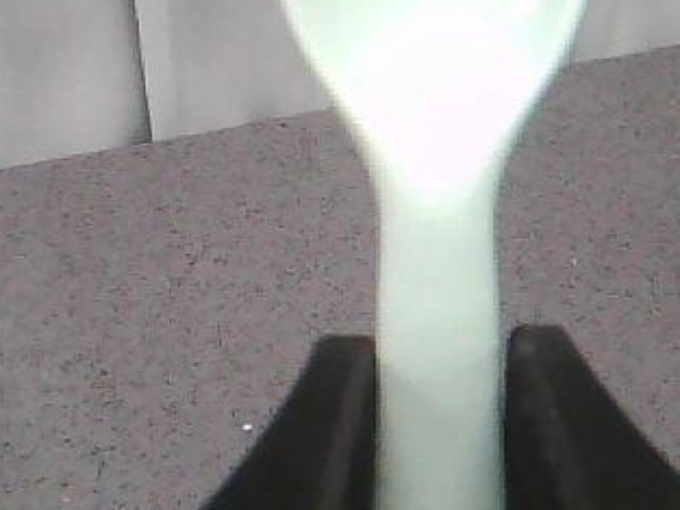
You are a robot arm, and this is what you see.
depth at the spot at (670, 215):
0.701 metres.
range to the spot at (146, 385):
0.617 metres.
depth order the spot at (74, 506) vs the spot at (592, 504) - farther:
The spot at (74, 506).
the spot at (446, 469) observed depth:
0.108 metres.
